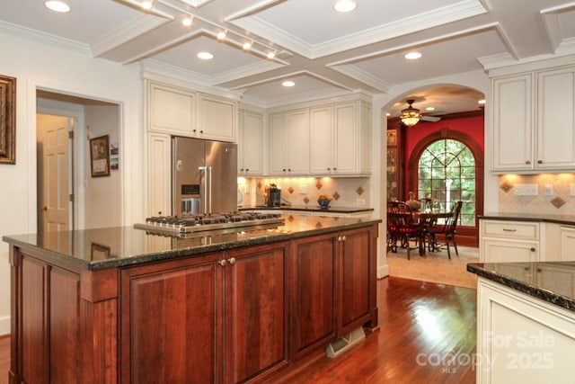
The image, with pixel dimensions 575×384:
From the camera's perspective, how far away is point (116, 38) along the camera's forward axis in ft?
10.6

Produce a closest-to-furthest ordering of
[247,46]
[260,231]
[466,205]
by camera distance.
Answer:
1. [260,231]
2. [247,46]
3. [466,205]

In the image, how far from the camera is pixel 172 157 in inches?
166

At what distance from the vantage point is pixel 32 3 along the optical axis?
2709 mm

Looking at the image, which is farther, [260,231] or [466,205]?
[466,205]

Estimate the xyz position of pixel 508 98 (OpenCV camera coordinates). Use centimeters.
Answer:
(223, -94, 383)

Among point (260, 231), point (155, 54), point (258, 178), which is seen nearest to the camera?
point (260, 231)

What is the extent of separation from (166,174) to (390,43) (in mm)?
2612

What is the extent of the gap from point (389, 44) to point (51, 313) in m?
3.11

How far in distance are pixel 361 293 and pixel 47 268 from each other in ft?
7.13

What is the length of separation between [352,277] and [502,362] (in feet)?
5.24

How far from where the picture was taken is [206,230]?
2.31 m

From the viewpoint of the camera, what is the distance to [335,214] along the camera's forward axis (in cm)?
497

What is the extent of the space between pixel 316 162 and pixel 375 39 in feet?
7.80

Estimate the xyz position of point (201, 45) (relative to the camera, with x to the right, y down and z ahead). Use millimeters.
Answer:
(-797, -1360, 3537)

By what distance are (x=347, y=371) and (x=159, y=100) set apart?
10.5 ft

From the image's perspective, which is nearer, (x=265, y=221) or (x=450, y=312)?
(x=265, y=221)

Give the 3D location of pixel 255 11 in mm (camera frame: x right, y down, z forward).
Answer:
(-223, -1265, 2668)

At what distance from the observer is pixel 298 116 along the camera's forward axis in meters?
5.57

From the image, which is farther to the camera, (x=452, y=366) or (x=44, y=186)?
(x=44, y=186)

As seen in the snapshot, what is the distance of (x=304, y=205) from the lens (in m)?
5.91

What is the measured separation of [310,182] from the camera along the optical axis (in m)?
5.90

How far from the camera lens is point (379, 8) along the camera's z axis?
281cm
